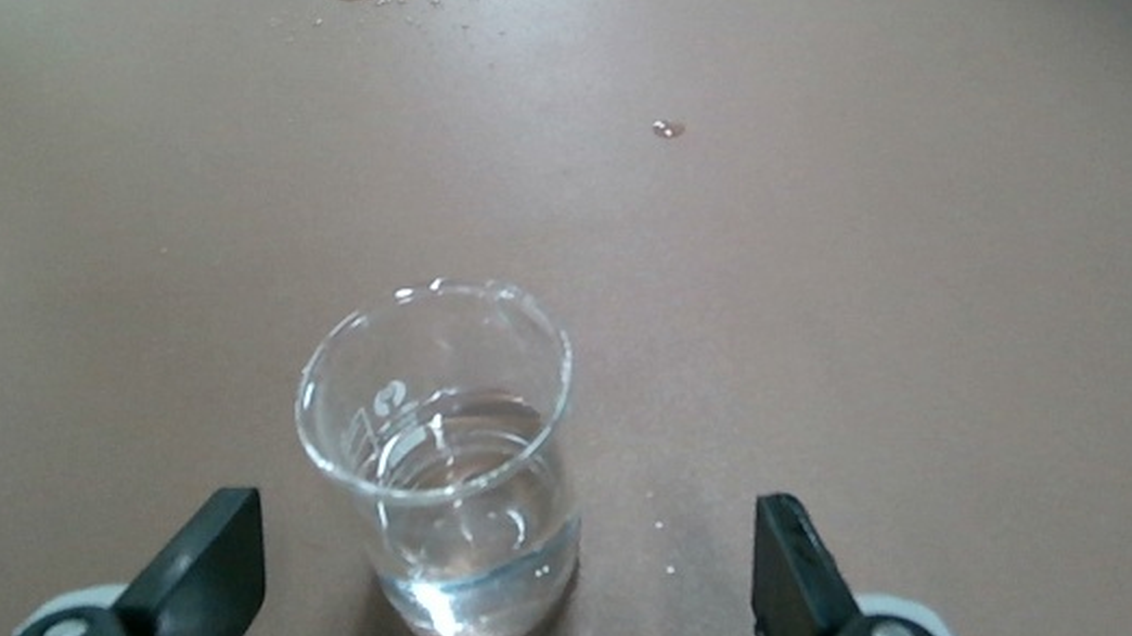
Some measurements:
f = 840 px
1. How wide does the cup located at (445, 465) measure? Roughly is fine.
54 millimeters.
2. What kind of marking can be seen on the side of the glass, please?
White printed markings
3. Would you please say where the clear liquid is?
The clear liquid is in the glass container.
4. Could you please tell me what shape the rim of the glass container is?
The rim of the glass container is round.
